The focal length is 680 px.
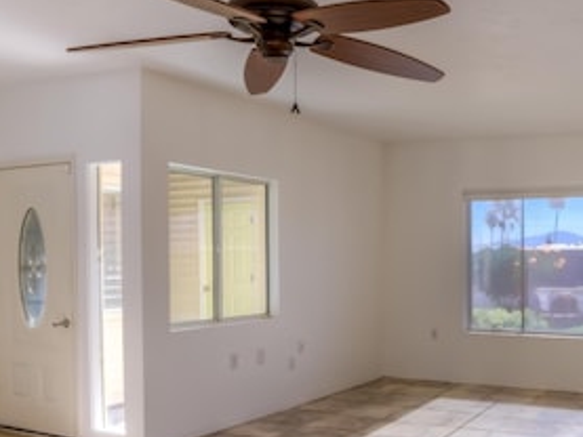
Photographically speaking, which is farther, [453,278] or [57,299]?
[453,278]

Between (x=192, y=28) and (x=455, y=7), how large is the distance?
4.64 ft

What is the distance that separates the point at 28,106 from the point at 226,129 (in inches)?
55.1

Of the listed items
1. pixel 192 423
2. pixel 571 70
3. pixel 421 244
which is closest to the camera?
pixel 571 70

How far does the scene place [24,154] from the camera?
5.55 meters

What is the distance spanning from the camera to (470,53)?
3.95 metres

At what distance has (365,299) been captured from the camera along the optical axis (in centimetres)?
707

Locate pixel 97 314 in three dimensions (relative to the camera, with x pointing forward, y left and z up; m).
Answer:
(5.12, 1.31, -0.69)

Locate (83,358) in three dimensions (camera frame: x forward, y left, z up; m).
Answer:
(5.09, 1.41, -1.00)

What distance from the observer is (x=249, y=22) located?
277 cm

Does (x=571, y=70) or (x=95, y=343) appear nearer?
(x=571, y=70)

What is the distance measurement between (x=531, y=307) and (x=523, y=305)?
0.09 m

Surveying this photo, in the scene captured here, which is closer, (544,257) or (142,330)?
(142,330)

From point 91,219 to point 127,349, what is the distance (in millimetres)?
983

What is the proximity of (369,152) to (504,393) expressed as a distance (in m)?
2.85

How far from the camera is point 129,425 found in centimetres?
485

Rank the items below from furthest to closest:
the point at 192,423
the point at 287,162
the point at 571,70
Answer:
the point at 287,162
the point at 192,423
the point at 571,70

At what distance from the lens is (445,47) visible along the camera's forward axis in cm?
386

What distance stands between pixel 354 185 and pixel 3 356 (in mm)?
3368

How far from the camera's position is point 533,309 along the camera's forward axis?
255 inches

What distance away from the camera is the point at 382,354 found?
729 centimetres

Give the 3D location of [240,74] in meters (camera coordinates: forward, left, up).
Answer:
(4.75, 0.29, 0.94)

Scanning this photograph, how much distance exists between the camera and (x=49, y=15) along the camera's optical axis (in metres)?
3.81
